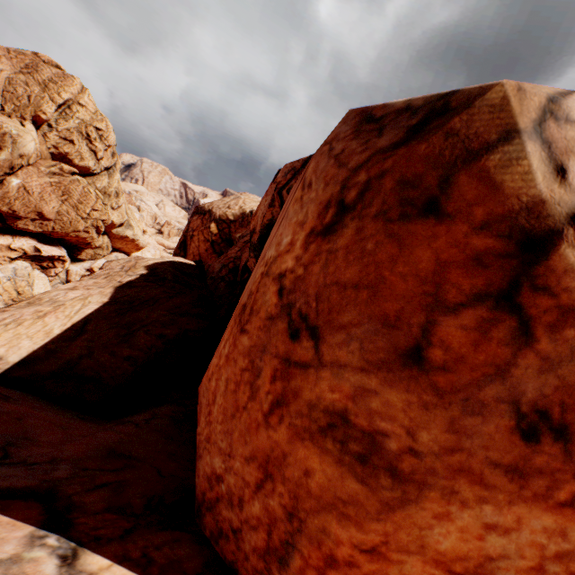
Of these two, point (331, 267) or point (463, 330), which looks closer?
point (463, 330)

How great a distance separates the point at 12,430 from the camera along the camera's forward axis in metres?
6.19

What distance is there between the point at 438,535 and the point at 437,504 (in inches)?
13.7

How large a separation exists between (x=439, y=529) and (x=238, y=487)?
2800mm

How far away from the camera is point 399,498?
2.75 m

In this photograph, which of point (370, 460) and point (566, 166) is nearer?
point (566, 166)

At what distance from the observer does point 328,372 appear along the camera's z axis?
10.1 ft

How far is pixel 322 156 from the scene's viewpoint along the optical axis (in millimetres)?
3594

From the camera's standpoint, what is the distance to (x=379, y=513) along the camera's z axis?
2.83 metres

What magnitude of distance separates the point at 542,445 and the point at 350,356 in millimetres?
1673

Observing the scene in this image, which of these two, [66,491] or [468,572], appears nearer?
[468,572]

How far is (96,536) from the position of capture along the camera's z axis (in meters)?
4.01

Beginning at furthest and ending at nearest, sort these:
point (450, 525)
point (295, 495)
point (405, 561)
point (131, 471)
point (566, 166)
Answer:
1. point (131, 471)
2. point (295, 495)
3. point (405, 561)
4. point (450, 525)
5. point (566, 166)

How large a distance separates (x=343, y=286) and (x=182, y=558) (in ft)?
15.3

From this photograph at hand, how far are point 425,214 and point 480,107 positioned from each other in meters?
0.97

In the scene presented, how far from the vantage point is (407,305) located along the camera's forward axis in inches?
101

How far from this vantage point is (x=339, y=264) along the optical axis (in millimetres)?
3023

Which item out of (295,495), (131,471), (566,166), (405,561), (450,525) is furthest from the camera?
(131,471)

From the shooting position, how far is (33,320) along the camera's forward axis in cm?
1151

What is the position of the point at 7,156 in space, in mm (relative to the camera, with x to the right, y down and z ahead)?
(-33279, -15545, 34188)

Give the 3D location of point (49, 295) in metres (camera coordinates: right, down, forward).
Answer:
(-11.40, 0.37, 13.80)

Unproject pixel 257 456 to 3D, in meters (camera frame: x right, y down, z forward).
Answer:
(-0.42, 2.37, 4.02)

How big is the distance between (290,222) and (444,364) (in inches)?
97.9
